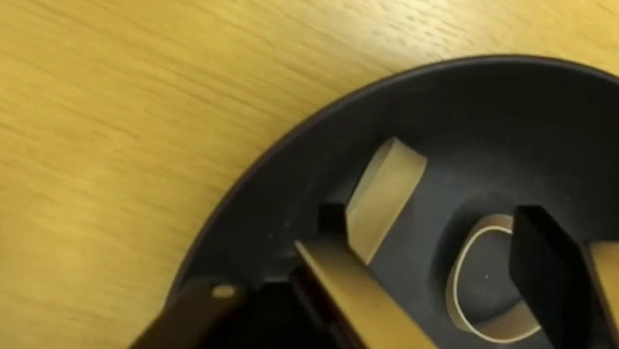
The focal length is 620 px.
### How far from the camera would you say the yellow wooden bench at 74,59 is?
Roughly 18.8 centimeters.

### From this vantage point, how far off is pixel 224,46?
Roughly 19.4 centimeters.

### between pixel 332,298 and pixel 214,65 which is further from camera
Pixel 214,65.

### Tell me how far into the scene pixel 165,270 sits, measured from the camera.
Roughly 20.8 centimeters.

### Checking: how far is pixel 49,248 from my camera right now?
Roughly 20.0 centimeters.

